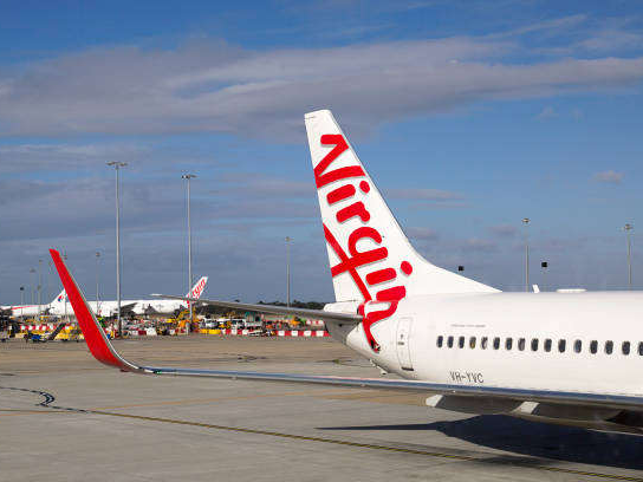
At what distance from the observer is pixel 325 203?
84.4 feet

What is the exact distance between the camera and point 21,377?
4399 cm

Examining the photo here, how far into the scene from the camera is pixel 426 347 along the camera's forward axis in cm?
2228

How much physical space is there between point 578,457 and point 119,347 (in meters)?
58.4

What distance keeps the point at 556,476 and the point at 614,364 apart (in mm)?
2650

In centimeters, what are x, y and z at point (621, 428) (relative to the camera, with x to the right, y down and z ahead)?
(602, 377, 1743)

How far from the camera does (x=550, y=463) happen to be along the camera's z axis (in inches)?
778

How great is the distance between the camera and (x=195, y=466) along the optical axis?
19.4 metres

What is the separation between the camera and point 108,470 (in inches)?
743

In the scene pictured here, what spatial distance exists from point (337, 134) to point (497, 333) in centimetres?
813

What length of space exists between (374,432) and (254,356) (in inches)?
1471

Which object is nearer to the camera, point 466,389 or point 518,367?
point 466,389

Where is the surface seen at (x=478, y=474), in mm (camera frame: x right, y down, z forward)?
(3327, 4960, 18398)

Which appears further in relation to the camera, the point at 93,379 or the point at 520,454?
the point at 93,379

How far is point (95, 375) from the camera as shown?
4455cm

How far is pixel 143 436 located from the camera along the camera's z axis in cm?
2362

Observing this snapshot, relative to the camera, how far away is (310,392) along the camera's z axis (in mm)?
35123

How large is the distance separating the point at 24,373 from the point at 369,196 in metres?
29.0

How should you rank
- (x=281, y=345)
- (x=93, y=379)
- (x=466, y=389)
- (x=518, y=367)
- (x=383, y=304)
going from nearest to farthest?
1. (x=466, y=389)
2. (x=518, y=367)
3. (x=383, y=304)
4. (x=93, y=379)
5. (x=281, y=345)

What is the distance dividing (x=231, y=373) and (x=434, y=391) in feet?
13.4

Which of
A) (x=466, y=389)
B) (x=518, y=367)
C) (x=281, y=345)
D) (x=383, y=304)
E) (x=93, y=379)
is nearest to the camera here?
(x=466, y=389)

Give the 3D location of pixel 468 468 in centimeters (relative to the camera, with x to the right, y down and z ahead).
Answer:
(324, 501, 1907)

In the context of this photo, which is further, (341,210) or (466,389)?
(341,210)
